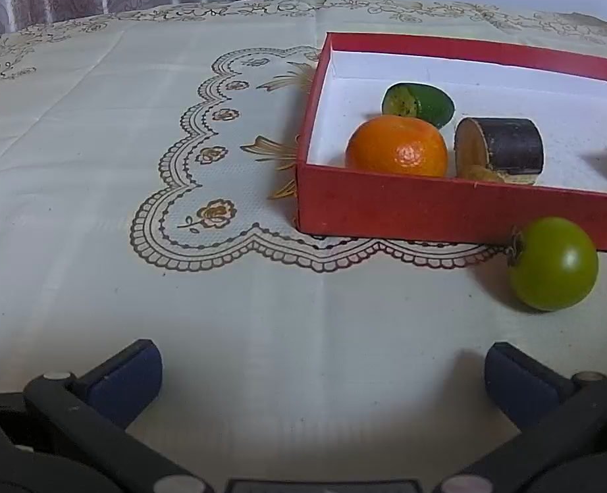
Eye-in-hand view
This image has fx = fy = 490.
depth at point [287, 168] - 245 mm.
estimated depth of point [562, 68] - 309 mm.
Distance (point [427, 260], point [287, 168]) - 90 mm.
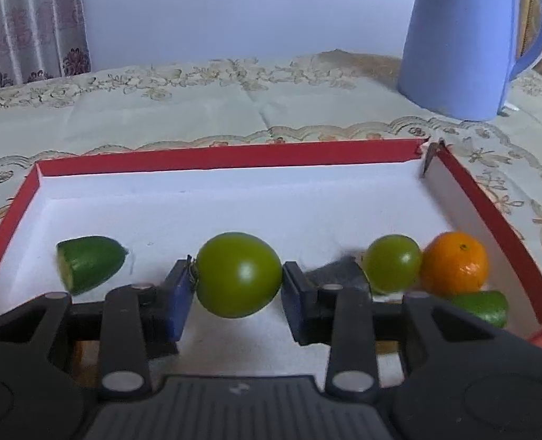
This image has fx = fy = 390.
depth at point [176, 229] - 253 mm.
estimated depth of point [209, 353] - 188 mm.
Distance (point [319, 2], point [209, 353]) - 988 mm.
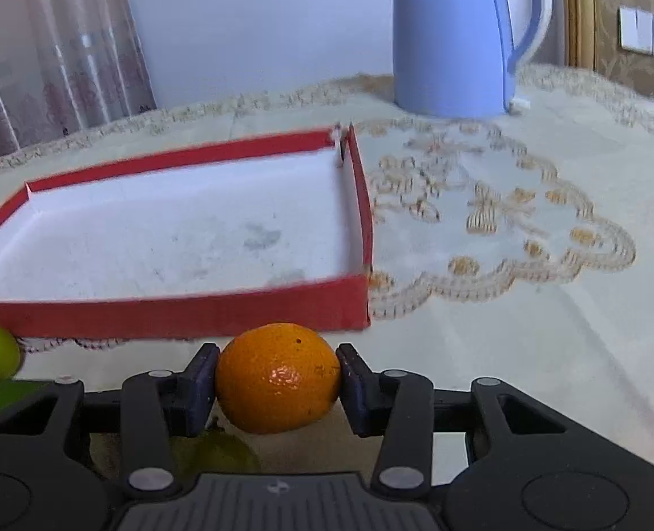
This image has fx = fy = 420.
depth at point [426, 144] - 386 mm.
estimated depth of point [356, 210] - 265 mm.
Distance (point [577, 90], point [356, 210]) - 516 mm.
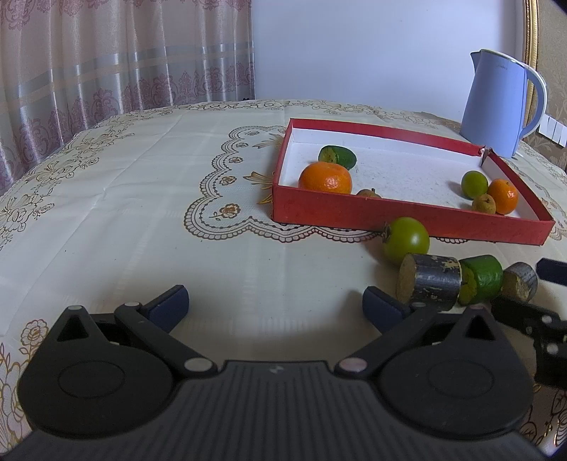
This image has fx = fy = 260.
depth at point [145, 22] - 612 mm.
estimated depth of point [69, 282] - 151 mm.
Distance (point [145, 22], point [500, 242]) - 1060 mm.
